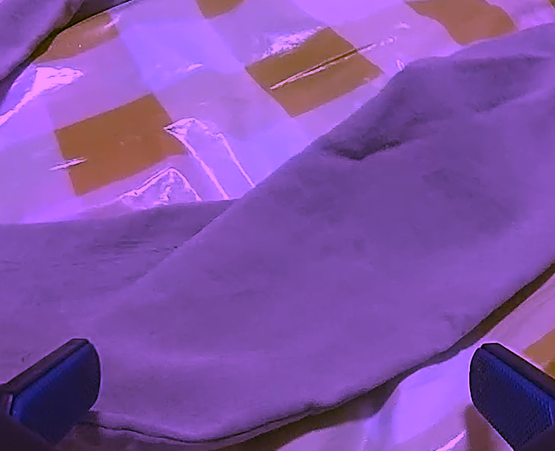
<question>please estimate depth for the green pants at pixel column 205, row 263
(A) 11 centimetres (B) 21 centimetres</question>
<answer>B</answer>
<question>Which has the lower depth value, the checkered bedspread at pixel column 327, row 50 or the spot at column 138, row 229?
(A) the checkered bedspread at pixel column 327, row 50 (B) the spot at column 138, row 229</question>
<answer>B</answer>
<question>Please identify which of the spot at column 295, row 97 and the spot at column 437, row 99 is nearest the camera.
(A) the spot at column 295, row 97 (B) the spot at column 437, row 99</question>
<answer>B</answer>
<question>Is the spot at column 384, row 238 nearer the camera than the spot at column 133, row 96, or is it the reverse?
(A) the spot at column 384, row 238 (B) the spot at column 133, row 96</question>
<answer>A</answer>
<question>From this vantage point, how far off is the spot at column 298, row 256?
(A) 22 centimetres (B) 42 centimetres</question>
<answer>A</answer>
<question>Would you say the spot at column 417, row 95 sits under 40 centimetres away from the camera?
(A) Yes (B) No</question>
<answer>A</answer>
